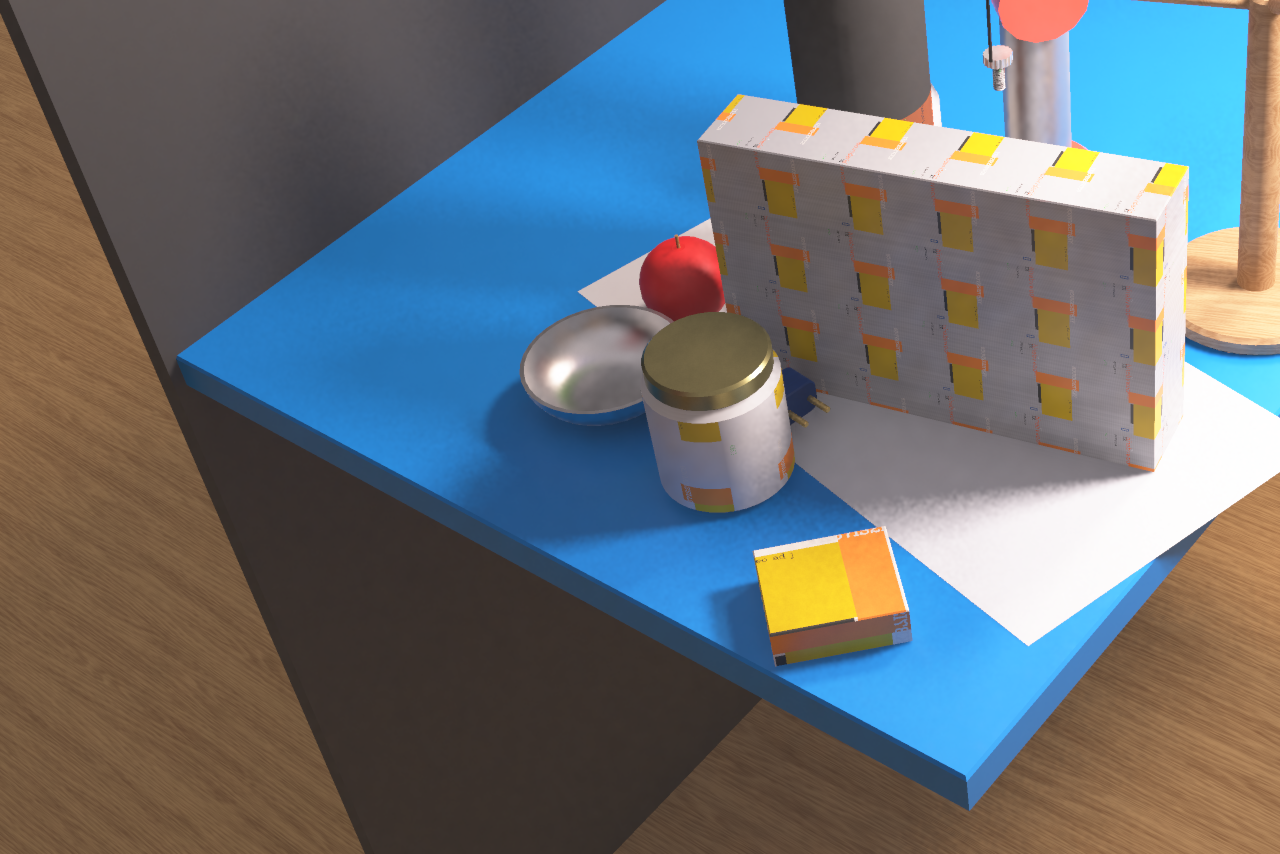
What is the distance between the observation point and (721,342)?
3.876 feet

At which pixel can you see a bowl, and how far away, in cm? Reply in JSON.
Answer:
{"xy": [591, 364], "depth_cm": 134.2}

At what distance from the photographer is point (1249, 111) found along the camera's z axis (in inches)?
46.62

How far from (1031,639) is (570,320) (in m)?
0.41

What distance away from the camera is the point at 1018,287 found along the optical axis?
113.6cm

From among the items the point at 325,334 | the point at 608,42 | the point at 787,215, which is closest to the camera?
the point at 787,215

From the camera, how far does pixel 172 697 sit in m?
2.46

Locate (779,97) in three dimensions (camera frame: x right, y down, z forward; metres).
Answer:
(0.114, -0.269, 1.569)

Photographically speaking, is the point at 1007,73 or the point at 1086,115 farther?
the point at 1086,115

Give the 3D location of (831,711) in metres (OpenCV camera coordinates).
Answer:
(0.108, 0.161, 1.086)

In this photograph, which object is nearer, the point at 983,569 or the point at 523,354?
the point at 983,569

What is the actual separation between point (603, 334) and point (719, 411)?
0.21 meters

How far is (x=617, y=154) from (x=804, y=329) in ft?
1.16

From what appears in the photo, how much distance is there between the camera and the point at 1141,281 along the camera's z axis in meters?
1.09

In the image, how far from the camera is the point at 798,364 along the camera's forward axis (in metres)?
1.28

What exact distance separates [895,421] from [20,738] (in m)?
1.58

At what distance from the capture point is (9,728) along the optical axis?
8.087 feet

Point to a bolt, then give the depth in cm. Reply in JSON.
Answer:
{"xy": [998, 64], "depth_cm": 124.5}

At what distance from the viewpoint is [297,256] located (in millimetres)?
1497
